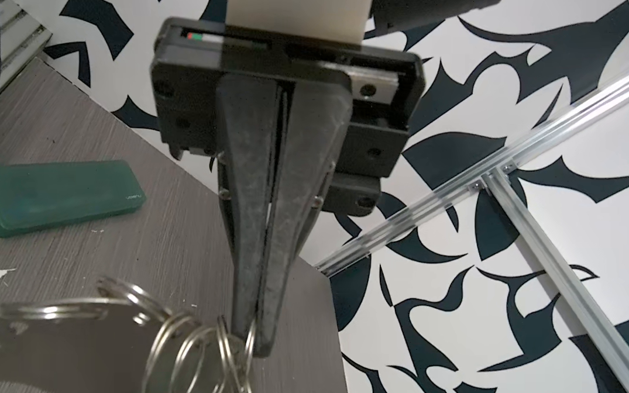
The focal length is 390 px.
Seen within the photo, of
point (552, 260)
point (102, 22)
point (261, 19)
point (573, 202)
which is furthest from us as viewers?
point (573, 202)

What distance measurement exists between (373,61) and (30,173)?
0.423 meters

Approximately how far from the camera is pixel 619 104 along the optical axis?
77.0 centimetres

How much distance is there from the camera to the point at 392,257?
906 mm

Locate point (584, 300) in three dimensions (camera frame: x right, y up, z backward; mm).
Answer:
(377, -139, -622)

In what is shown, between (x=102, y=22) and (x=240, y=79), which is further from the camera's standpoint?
(x=102, y=22)

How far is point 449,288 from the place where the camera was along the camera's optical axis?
788 millimetres

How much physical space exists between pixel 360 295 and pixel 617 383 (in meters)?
0.441

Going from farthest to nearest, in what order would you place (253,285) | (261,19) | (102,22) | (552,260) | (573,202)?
(573,202) > (552,260) > (102,22) > (261,19) > (253,285)

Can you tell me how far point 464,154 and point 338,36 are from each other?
74.9 cm

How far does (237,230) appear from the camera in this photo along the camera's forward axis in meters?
0.119

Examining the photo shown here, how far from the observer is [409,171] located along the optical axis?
0.855 m

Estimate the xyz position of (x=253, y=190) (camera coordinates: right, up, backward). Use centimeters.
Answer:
(-2.0, 0.2, -12.0)

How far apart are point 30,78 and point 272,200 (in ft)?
1.840

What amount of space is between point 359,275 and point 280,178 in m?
0.840

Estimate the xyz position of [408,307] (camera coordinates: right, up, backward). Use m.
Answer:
(0.179, -0.208, -0.815)

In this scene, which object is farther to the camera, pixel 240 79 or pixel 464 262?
pixel 464 262

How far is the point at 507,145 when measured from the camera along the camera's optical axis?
33.07 inches

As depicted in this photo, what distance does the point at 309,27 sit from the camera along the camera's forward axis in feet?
0.476

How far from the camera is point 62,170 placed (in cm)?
43.9

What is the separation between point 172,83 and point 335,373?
711mm

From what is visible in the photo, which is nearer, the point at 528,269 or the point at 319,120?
the point at 319,120

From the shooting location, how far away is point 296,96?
0.131 m
